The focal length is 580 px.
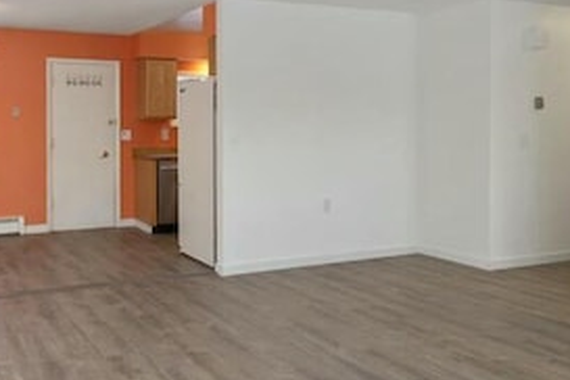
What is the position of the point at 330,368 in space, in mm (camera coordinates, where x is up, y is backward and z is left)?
(-956, -3382, -204)

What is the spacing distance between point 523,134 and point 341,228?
1.85m

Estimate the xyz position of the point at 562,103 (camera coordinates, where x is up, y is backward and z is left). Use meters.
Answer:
(0.87, -6.17, -2.54)

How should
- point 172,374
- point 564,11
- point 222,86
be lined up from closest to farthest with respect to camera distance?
point 172,374
point 222,86
point 564,11

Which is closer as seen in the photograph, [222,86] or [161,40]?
[222,86]

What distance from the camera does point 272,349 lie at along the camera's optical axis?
357 centimetres

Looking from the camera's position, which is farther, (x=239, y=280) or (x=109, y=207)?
(x=109, y=207)

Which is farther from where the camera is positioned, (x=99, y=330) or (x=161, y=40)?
(x=161, y=40)

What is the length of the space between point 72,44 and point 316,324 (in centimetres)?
463

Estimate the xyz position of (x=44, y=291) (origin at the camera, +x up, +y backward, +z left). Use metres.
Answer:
(-0.81, -4.36, 1.91)

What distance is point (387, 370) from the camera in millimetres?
3411

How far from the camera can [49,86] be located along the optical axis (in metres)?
6.51

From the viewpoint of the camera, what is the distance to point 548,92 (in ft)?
19.9

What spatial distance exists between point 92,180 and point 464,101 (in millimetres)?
4260

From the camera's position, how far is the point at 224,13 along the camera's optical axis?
16.3 feet

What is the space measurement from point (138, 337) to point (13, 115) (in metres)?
4.00

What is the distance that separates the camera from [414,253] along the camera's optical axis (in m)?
6.42

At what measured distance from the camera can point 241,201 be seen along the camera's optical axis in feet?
17.2

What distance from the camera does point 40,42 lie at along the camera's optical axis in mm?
6406

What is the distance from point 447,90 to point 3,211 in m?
5.04

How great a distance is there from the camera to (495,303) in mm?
4782

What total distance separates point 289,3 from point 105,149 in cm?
311

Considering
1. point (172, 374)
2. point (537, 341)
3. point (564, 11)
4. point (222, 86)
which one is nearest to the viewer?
point (172, 374)
